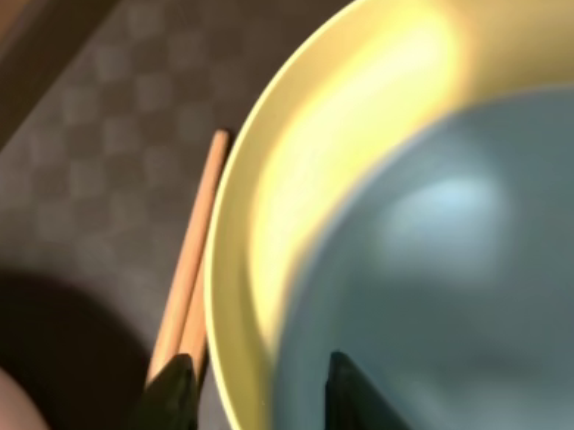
Measured sideways from the fingers, the position of the yellow plate at column 480, row 28 is 6.1cm to the right.
The axial distance from the jaws to the yellow plate at column 480, row 28 is 6.8cm.
In the gripper frame, the vertical correction needed to align with the yellow plate at column 480, row 28 is 6.5cm up.
